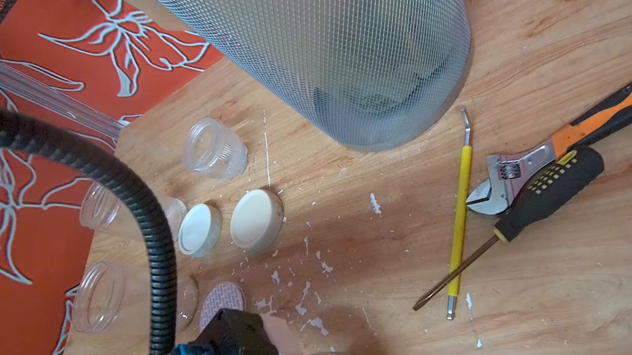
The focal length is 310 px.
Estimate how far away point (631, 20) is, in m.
0.280
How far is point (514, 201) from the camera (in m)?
0.271
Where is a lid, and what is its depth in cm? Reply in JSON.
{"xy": [256, 219], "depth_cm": 42.4}
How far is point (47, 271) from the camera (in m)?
0.680
